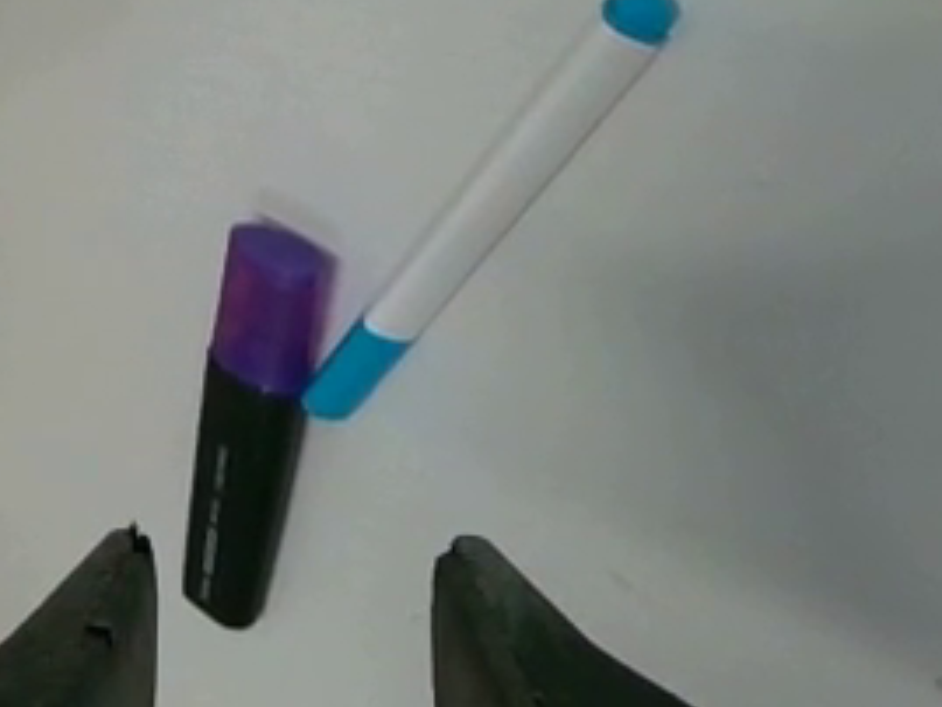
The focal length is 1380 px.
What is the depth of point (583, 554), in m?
0.281
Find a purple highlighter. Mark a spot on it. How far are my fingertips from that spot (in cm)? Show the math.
Where the fingertips would meet: pixel (293, 561), depth ≈ 14.9 cm
Purple highlighter: pixel (274, 271), depth ≈ 30.3 cm
Forward = object depth − fingertip depth = 30.3 − 14.9 = 15.4 cm
Right of the fingertips ≈ -0.7 cm
Down from the fingertips ≈ -4.1 cm
Total distance = √(forward² + right² + down²) = √(15.4² + (-0.7)² + (-4.1)²) = 16.0 cm
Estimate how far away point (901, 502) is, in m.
0.233
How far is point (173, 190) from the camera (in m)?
0.338
